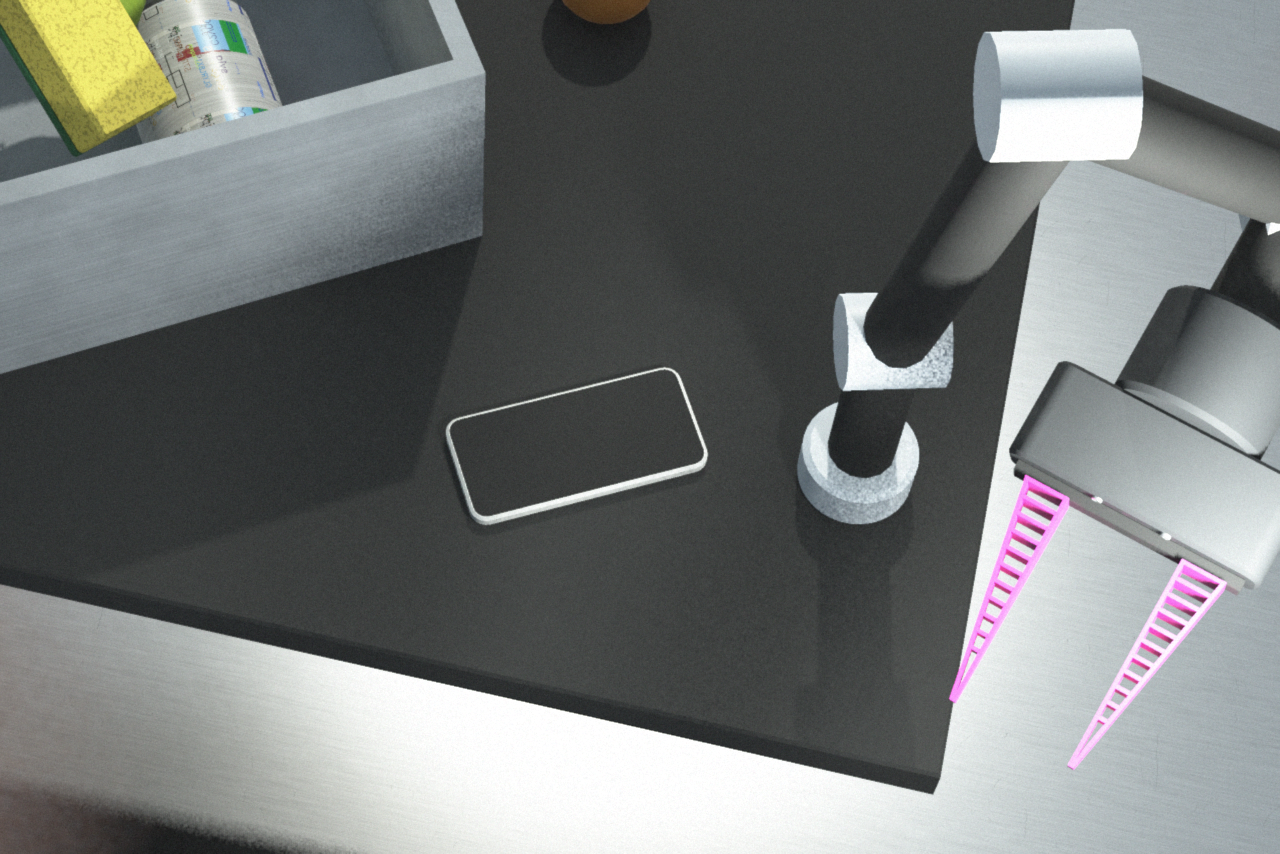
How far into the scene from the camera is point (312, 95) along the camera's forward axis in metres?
1.700

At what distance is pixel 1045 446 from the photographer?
1.209m

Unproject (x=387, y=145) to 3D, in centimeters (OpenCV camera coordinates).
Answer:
(-14.4, -16.0, 153.9)

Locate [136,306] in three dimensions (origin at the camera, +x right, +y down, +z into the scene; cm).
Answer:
(-29.5, -7.1, 158.7)

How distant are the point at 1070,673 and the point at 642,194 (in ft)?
2.778

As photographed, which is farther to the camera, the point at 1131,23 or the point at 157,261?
the point at 1131,23

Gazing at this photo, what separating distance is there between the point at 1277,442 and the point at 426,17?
1.187 meters

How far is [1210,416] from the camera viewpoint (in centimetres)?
118.2

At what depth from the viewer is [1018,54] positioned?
105.7 cm

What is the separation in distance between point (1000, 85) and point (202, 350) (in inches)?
27.28

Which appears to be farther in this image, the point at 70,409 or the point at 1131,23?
the point at 1131,23

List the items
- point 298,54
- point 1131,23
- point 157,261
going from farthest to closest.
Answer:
1. point 1131,23
2. point 298,54
3. point 157,261

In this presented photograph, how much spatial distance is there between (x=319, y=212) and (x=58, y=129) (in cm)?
15.5

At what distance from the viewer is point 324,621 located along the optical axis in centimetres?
153.3

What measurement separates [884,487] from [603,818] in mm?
785

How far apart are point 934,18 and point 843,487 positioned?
1.223 ft

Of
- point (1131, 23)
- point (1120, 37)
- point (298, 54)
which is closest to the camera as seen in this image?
point (1120, 37)

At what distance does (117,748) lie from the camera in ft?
7.439

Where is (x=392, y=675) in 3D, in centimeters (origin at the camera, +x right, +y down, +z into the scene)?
(-21.2, 21.3, 231.4)

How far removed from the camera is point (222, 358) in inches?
63.38

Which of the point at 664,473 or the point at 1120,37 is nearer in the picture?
the point at 1120,37

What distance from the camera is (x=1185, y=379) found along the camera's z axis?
1.186 m

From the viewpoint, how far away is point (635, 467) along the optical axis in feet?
5.193
